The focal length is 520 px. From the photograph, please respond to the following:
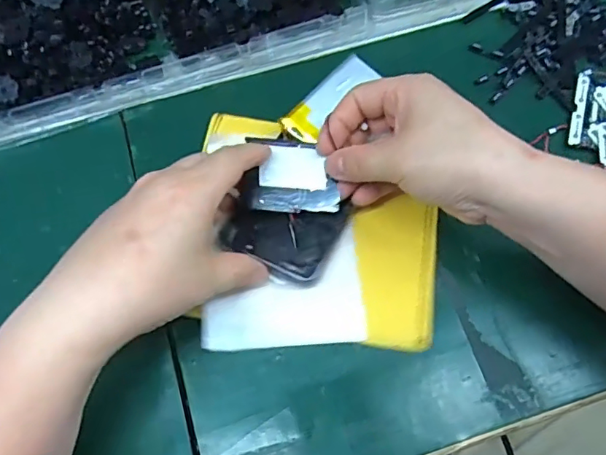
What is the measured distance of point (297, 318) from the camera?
13.15 inches

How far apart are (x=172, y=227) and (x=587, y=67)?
0.343 m

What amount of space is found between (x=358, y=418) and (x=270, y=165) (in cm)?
16.6

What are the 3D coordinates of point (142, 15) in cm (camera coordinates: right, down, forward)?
(-13.0, -17.2, 41.9)

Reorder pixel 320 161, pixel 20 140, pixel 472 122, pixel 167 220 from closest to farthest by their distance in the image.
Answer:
pixel 167 220 → pixel 472 122 → pixel 320 161 → pixel 20 140

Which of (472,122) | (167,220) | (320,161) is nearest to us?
(167,220)

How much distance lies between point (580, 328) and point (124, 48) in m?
0.393

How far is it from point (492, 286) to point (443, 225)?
5.1 cm

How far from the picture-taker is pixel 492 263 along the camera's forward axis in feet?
1.142

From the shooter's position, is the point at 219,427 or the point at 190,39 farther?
the point at 190,39

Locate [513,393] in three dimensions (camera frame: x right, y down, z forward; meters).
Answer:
(0.126, 0.100, 0.315)

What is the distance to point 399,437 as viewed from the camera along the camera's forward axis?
30.7cm

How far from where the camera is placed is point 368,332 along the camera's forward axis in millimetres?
329

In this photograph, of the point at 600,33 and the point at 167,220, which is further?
the point at 600,33

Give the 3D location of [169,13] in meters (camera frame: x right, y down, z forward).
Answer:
(-0.107, -0.172, 0.417)

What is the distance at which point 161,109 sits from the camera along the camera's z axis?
0.409m

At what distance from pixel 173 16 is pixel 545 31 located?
297 mm

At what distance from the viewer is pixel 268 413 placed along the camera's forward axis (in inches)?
12.31

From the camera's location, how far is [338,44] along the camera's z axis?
42.9 centimetres

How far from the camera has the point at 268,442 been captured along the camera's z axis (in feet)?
1.006

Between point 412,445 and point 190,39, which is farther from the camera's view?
point 190,39

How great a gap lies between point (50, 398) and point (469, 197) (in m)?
0.226

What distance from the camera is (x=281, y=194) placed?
1.108 feet
